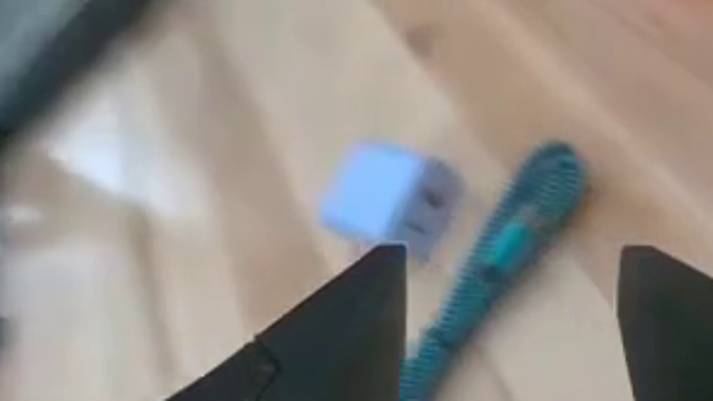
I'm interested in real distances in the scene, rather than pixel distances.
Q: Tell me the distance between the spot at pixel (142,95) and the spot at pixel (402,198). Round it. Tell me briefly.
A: About 31 centimeters.
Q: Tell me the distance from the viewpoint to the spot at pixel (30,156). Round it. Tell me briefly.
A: The spot at pixel (30,156) sits about 63 centimeters away.
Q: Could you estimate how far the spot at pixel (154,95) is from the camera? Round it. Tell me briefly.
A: Looks like 54 centimeters.
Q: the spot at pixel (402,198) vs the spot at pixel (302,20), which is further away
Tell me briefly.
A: The spot at pixel (302,20) is the farther one.
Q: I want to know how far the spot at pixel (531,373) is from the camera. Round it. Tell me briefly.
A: The depth is 26 centimeters.
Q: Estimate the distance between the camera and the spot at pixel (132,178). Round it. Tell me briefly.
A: About 51 centimeters.
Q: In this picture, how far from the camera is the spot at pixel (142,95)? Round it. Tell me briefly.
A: The depth is 56 centimeters.
